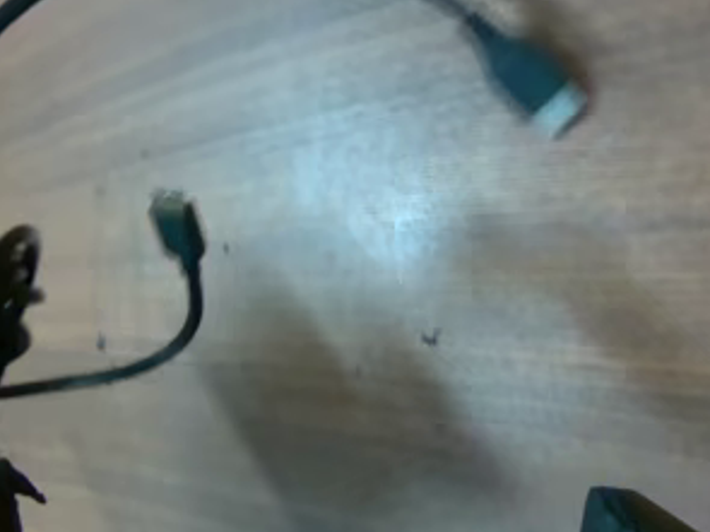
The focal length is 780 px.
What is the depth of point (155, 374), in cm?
42.1
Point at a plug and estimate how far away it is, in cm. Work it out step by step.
Position in the image: (528, 75)
Endpoints: (501, 88), (544, 49)
Apparent size = √((544 − 501)² + (88 − 49)²) = 58 px
Actual size ≈ 2.0 cm
Distance from the camera = focal length × actual size ÷ apparent size = 780 × 2.0 ÷ 58 = 26.9 cm
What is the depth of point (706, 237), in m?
0.243
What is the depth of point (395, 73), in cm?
32.7
